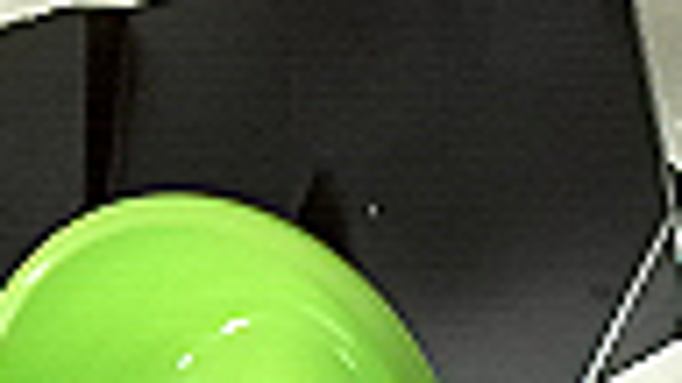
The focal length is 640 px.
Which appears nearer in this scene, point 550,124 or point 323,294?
point 323,294

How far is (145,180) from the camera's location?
54.1 centimetres

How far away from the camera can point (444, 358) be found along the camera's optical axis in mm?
396

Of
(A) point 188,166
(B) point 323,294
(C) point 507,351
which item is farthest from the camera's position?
(A) point 188,166

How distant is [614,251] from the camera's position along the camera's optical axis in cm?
38.2

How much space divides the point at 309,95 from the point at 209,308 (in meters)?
0.31

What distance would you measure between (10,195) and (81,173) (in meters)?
0.08

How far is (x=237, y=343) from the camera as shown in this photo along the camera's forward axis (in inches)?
6.72

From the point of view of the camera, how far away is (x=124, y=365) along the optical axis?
0.545 feet

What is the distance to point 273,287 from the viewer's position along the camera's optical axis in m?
0.16

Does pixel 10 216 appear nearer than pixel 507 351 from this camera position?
No

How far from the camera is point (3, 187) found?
21.74 inches

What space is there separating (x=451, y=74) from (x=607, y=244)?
147 millimetres

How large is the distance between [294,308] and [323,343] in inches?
0.45

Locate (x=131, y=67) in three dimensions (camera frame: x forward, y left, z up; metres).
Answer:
(0.582, 0.191, 0.113)

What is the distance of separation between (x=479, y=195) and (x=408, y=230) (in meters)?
0.05

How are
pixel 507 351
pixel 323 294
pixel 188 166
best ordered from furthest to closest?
pixel 188 166 → pixel 507 351 → pixel 323 294

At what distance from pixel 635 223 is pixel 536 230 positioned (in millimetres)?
56

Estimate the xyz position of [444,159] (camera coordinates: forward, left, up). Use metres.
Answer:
(0.423, -0.067, 0.021)

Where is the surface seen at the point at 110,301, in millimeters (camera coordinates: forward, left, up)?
(159, 58, -28)

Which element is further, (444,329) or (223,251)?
(444,329)

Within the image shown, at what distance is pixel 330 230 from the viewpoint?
0.43 metres

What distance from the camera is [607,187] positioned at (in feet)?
1.28
